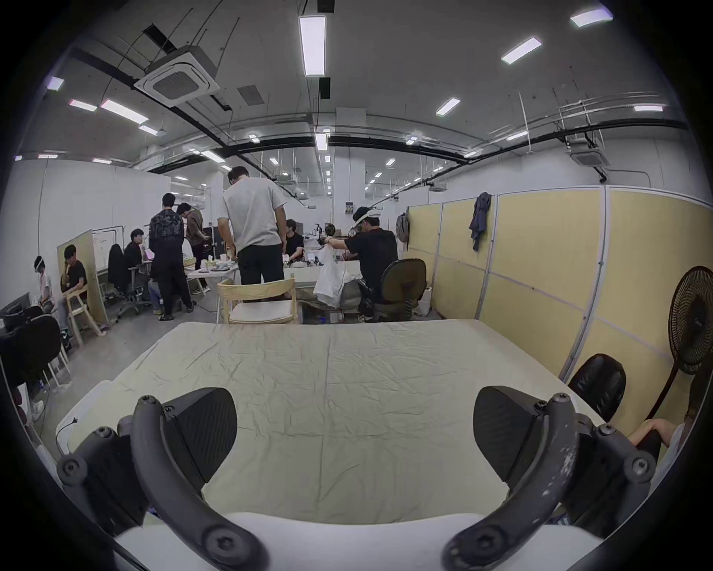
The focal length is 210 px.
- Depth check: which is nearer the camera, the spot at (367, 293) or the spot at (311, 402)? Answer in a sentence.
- The spot at (311, 402) is closer.
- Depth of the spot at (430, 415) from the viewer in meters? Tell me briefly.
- Looks like 0.58 metres.
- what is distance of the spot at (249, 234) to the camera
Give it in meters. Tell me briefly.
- Close to 1.71 metres.
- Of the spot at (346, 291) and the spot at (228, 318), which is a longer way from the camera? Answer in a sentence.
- The spot at (346, 291), it's more distant.
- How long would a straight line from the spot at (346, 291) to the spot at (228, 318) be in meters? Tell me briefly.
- 1.31 metres or so.
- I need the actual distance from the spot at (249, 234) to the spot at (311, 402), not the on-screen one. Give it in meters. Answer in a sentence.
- They're about 1.58 metres apart.
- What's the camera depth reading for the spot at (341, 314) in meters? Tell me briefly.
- Approximately 2.41 metres.
